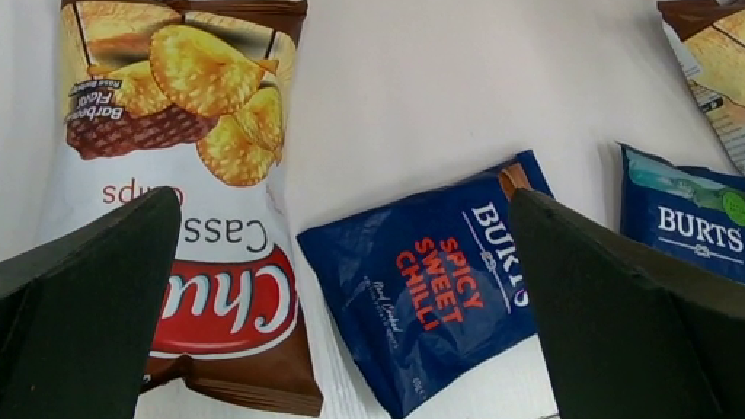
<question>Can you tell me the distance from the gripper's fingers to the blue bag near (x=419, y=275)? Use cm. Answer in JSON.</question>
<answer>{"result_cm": 24.7}</answer>
